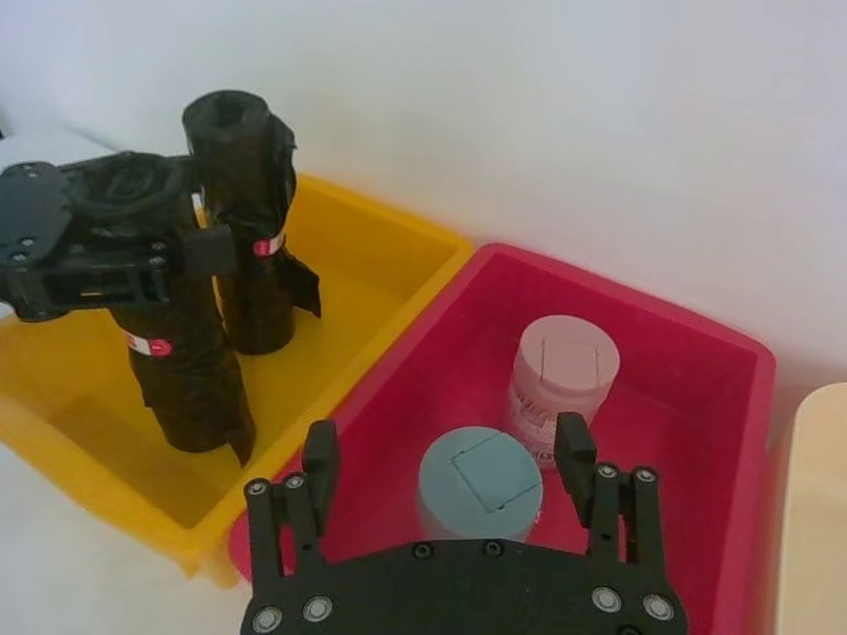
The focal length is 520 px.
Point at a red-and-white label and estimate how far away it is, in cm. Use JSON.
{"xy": [152, 345], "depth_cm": 23.5}
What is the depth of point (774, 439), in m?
0.289
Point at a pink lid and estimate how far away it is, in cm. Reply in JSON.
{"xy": [565, 361], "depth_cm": 25.4}
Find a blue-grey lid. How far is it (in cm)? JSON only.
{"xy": [479, 479], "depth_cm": 20.4}
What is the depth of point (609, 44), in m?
0.255
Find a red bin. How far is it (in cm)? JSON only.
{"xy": [688, 396], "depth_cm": 31.5}
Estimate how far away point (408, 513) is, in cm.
27.7
